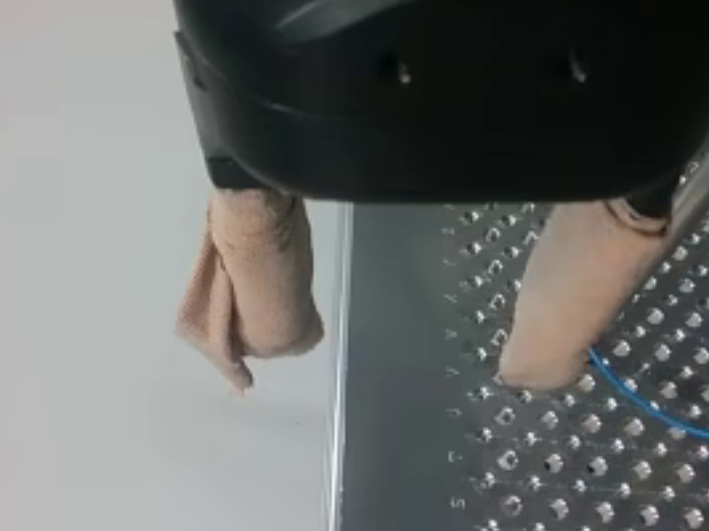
Tell me how far into the scene the point at (354, 293) sits, measured from the camera. In centimetres, please. Answer: 38.8
Tell me the distance from the camera to the point at (551, 410). In centimetres, please. Answer: 36.6
I need to know which is nearer the camera, the point at (176, 152) or the point at (131, 497). Answer: point at (131, 497)
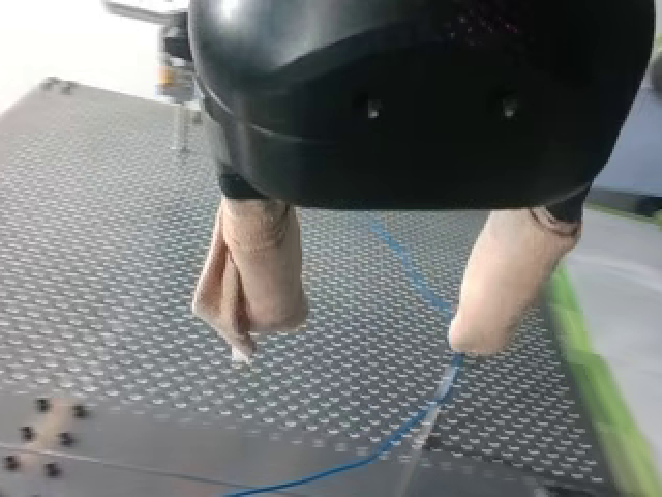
Tell me how far into the scene the point at (189, 133) sits, measured from the camera. In centimetres, please. Answer: 102.2
Tell me the distance from the camera to the point at (447, 351). In centimetres, please. Answer: 70.7
I need to know which is nearer the camera, the point at (261, 353) or the point at (17, 77). Answer: point at (261, 353)
